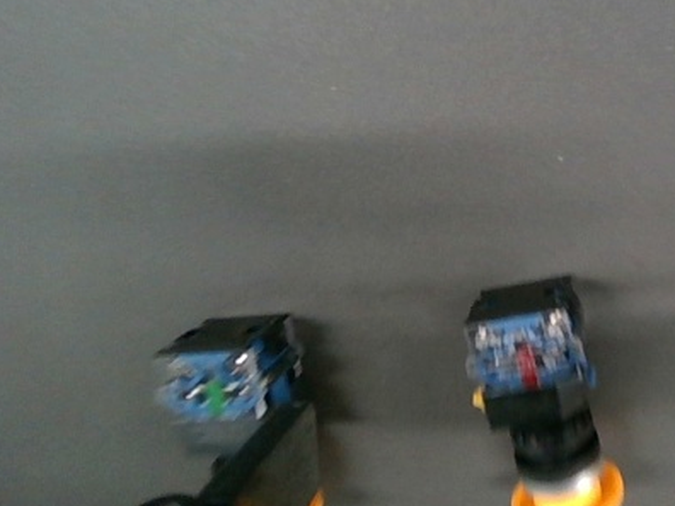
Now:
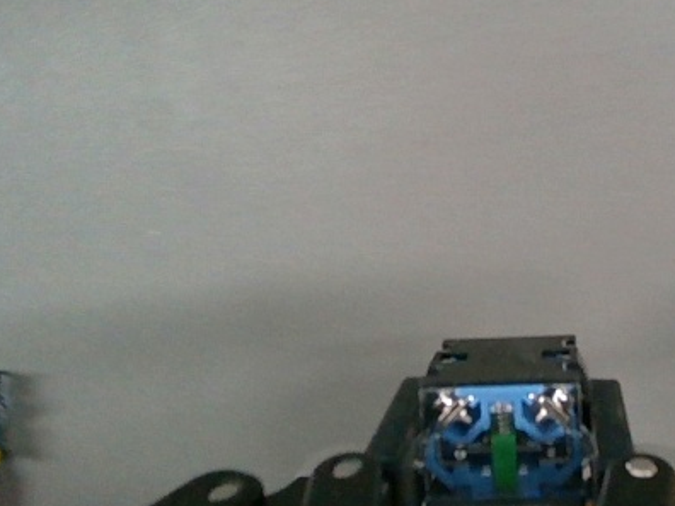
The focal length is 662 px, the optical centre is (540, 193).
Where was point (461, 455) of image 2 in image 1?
moved
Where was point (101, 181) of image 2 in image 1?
out of view
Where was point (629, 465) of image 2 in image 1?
on the gripper
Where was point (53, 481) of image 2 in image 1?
out of view
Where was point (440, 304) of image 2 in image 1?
[330, 264]
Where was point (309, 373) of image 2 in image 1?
[175, 326]
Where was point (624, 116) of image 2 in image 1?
[574, 57]
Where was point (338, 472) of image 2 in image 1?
on the gripper
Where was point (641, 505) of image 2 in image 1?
on the gripper
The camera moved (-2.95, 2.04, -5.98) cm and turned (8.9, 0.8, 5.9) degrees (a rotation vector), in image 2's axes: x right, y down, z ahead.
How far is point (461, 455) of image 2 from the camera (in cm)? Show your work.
Same point in image 1: it moved, so can't triangulate
Depth by eye ≈ 13.7 cm
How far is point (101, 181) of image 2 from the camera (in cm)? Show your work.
Same point in image 1: out of view, so can't triangulate
Depth by eye ≈ 28.4 cm
